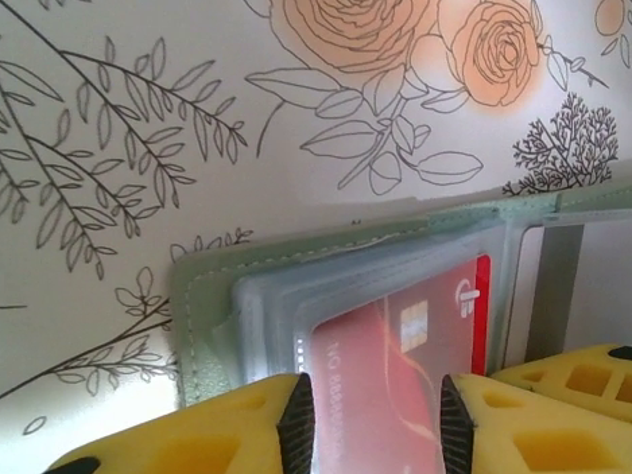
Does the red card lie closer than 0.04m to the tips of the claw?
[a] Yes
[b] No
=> a
